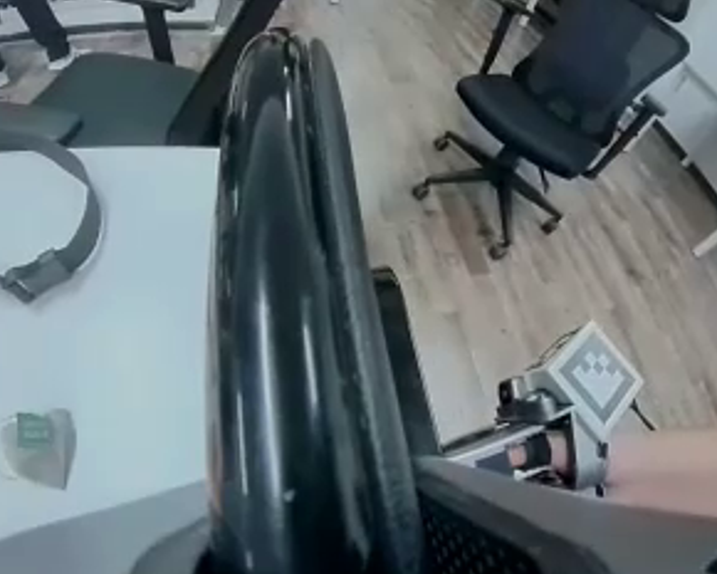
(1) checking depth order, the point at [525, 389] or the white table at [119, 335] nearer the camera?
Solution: white table at [119, 335]
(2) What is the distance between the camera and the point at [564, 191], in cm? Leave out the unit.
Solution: 178.6
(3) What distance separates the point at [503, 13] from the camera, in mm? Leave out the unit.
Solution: 1070
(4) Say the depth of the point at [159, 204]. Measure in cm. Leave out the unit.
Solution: 29.8
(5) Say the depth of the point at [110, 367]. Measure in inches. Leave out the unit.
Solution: 8.8
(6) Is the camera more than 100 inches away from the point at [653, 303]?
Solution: no
